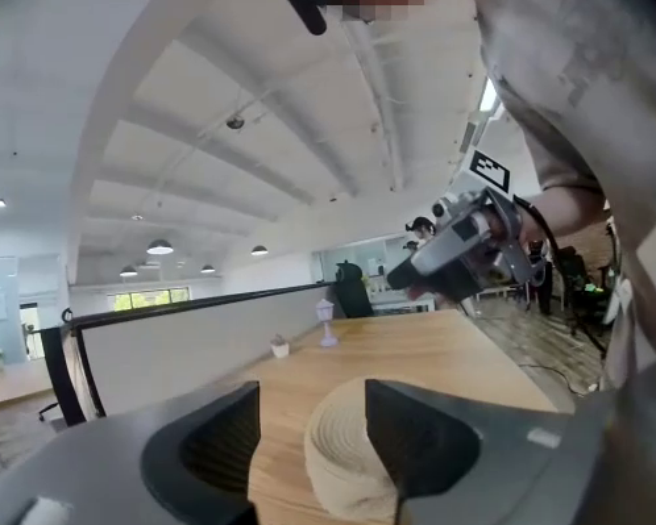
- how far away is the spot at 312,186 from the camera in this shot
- 5.45 m.
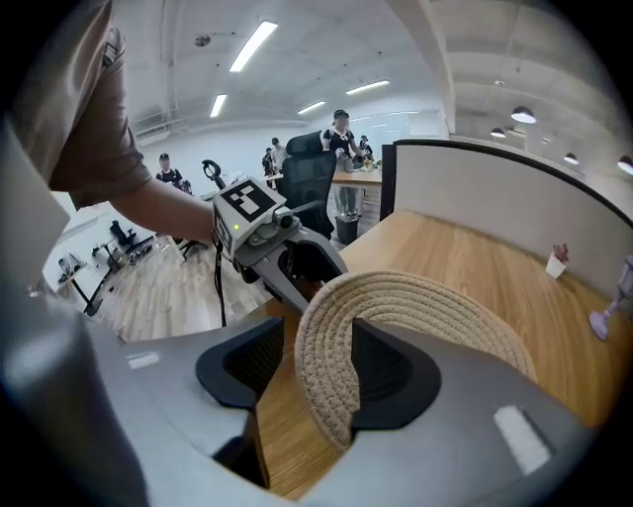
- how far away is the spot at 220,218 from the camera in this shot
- 0.16 m.
